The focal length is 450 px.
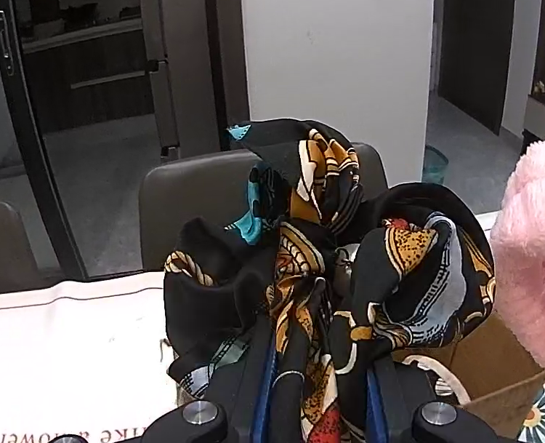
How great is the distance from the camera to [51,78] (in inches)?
113.56

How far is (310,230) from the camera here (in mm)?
111

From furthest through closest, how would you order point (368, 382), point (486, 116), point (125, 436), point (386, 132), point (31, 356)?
point (486, 116) → point (386, 132) → point (31, 356) → point (125, 436) → point (368, 382)

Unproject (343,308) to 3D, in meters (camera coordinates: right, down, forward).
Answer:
(0.016, 0.020, 0.099)

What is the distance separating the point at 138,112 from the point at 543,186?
3.293 m

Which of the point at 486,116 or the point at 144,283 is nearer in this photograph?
the point at 144,283

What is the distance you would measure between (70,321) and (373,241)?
1.696 feet

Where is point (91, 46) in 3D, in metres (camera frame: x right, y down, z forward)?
(-1.310, -1.223, 2.833)

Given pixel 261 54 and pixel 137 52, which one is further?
pixel 137 52

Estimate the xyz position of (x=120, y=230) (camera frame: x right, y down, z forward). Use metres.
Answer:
(-0.716, 0.042, 2.026)

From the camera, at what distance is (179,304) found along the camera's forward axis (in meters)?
0.123

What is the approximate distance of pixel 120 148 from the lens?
9.296 feet

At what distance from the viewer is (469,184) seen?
215.9 cm

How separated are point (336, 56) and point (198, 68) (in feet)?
1.451

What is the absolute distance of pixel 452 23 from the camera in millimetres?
2995

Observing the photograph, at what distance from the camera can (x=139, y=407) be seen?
1.352 ft

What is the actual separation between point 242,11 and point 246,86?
0.225 meters

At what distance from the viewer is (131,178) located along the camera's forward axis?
2.460 m

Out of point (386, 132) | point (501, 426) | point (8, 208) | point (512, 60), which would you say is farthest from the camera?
point (512, 60)

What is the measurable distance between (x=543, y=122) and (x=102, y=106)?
9.601ft

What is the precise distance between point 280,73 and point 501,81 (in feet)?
6.483

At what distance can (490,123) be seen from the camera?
108.10 inches

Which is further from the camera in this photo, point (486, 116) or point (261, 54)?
point (486, 116)
